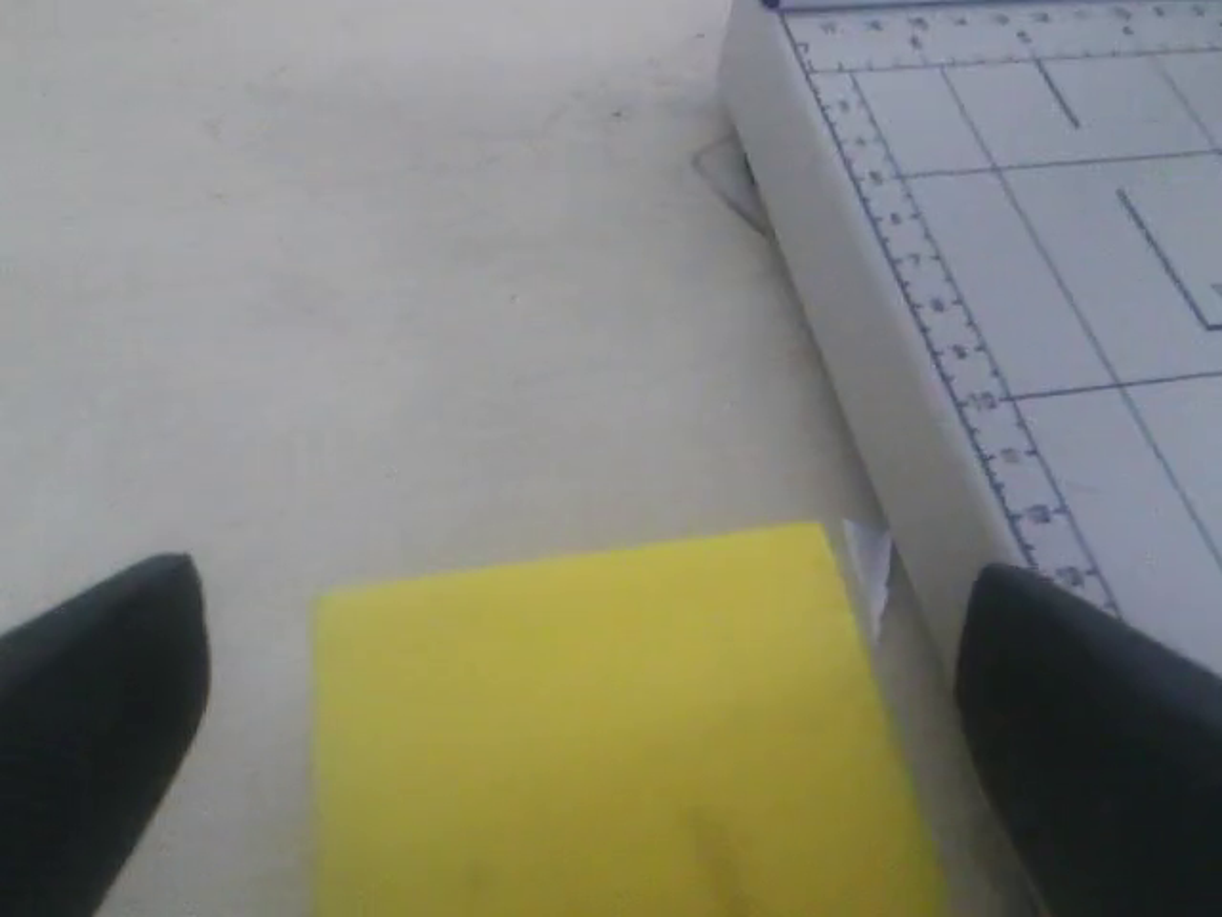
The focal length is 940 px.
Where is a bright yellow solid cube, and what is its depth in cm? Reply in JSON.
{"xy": [611, 755], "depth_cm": 9.4}
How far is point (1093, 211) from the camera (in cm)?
17.2
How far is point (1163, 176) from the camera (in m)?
0.18
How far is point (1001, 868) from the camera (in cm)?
14.4
